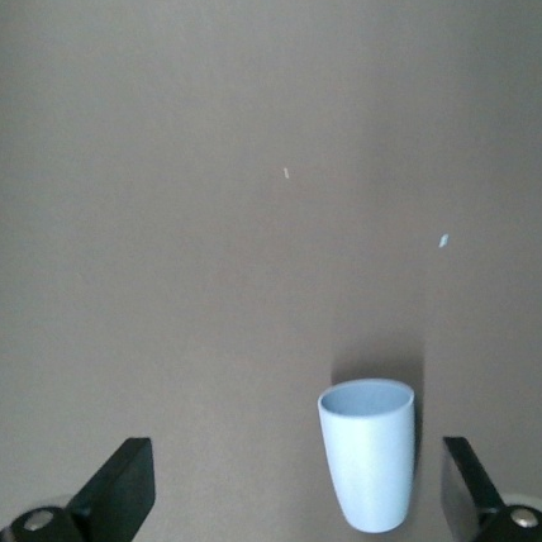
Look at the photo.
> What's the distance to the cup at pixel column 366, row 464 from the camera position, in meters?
0.390 metres.
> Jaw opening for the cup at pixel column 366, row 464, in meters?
0.073 metres.
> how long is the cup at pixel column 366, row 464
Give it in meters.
0.129 metres.
